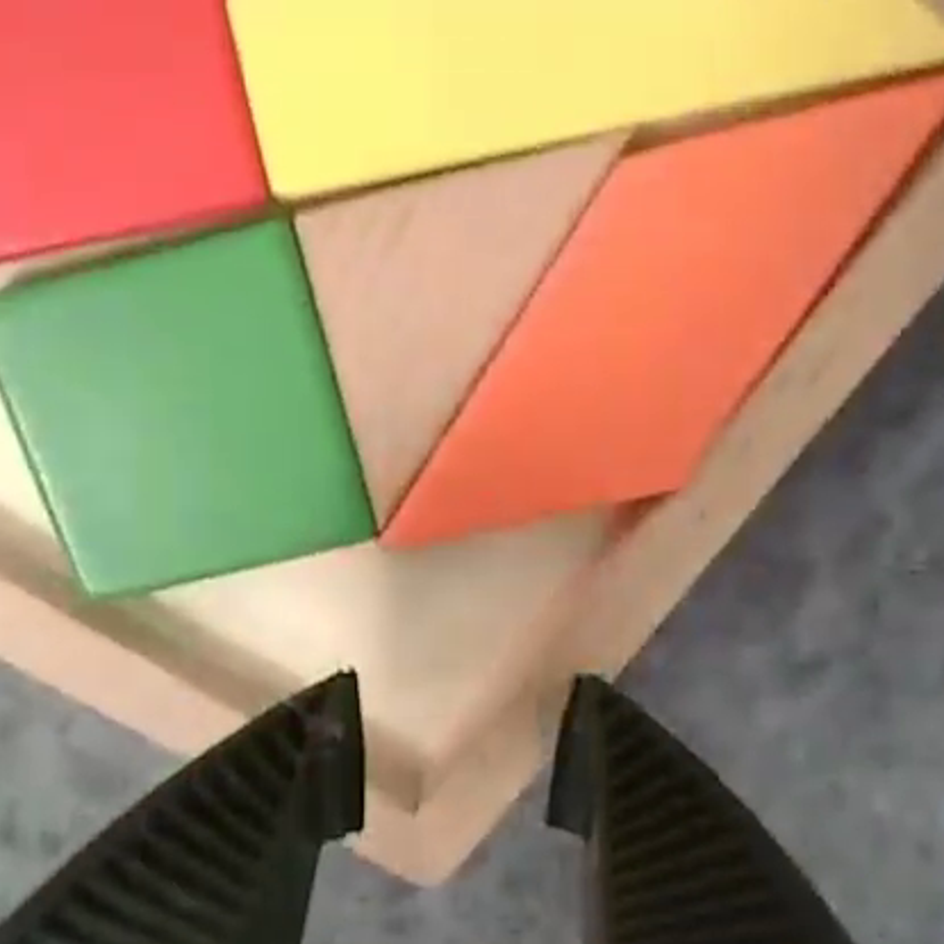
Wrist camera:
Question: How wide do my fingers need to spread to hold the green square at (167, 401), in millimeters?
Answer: 35

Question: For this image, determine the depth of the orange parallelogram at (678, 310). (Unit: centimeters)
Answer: 10.7

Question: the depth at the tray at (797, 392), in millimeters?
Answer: 110

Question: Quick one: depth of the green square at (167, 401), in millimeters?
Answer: 110

